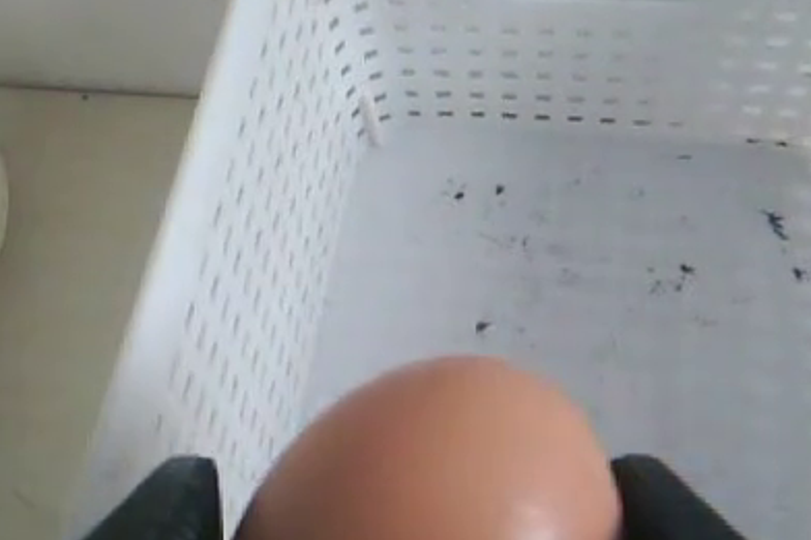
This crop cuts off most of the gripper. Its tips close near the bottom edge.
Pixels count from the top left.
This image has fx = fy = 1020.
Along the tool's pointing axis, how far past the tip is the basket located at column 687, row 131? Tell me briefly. About 16.3 cm along the axis.
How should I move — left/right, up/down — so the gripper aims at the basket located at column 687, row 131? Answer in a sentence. The move is 7.5 cm right and 0.8 cm up.
